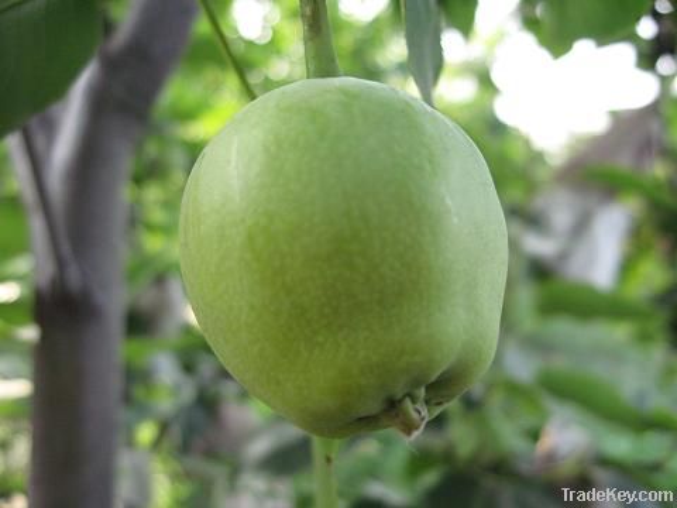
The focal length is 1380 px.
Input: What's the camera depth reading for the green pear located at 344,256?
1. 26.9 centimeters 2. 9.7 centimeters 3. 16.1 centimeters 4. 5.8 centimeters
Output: 1.
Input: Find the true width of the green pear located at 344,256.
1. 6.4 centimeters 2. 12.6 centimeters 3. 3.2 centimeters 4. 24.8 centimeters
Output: 1.
